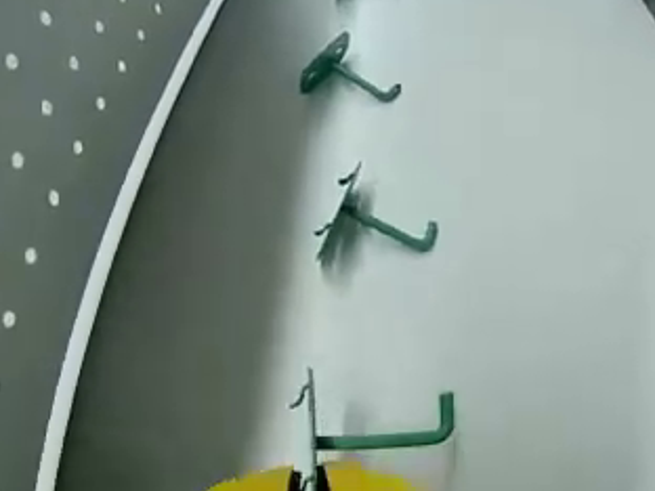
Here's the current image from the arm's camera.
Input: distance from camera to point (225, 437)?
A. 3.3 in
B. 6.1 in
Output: B
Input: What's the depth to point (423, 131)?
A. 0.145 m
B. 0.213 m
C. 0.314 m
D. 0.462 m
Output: B
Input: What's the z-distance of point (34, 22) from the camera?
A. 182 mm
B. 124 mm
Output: B
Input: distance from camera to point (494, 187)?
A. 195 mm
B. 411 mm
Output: A
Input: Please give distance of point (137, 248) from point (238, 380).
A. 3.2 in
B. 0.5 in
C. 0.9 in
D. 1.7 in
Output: A
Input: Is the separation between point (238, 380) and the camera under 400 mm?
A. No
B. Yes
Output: B
